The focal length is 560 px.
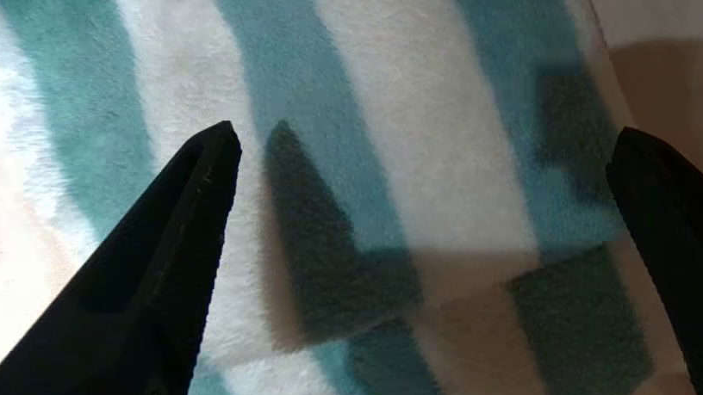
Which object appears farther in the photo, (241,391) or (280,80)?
(241,391)

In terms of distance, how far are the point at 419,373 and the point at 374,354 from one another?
15 mm

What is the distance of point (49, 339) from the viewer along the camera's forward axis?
0.074 m

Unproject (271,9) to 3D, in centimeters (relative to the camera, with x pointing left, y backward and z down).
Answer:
(2.1, -14.7, -5.0)

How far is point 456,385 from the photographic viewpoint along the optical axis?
17.4 cm

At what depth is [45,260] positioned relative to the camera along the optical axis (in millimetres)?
217

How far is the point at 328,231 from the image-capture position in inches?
5.85

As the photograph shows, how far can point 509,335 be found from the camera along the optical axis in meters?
0.169

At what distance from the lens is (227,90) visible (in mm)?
152

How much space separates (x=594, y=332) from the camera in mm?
164

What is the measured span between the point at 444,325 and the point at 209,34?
10.9 centimetres

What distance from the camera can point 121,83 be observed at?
0.160 meters

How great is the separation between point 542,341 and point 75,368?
0.135 m

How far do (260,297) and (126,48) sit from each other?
0.081 meters

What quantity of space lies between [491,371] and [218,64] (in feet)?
0.399

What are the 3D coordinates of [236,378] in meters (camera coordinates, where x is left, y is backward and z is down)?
(0.036, -0.179, 0.057)

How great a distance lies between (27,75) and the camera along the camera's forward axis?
0.168 m

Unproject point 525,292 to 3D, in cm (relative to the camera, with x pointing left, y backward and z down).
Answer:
(-5.2, -16.7, 2.9)

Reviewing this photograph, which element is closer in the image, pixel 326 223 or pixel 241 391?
pixel 326 223
